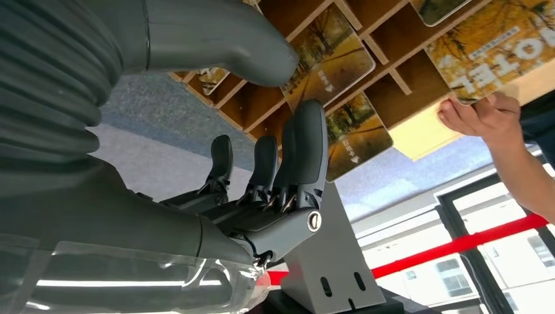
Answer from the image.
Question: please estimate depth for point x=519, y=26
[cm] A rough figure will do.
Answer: Around 12 cm.

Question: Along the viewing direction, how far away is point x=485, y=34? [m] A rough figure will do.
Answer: About 0.13 m.

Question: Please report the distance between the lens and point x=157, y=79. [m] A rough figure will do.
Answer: 0.87 m or so.

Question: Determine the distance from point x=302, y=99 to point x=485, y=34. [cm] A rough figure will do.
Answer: Roughly 9 cm.

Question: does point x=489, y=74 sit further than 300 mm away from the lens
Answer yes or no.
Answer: No

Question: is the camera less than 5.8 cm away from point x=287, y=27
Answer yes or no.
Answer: No

